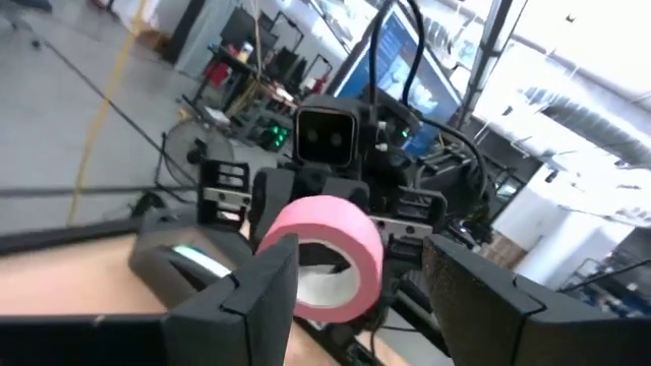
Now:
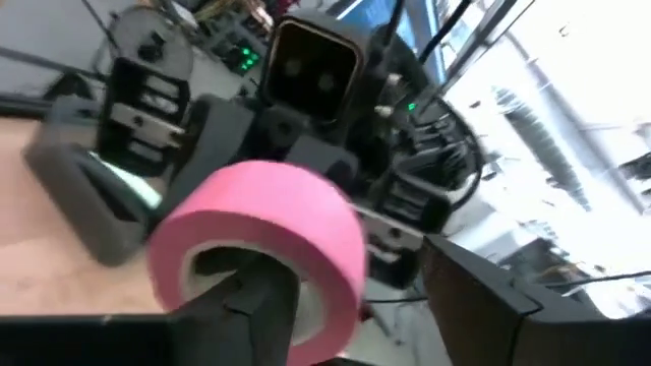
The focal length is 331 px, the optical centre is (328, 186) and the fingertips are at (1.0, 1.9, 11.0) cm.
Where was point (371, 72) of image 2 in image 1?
[365, 125]
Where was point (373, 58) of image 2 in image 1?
[364, 115]
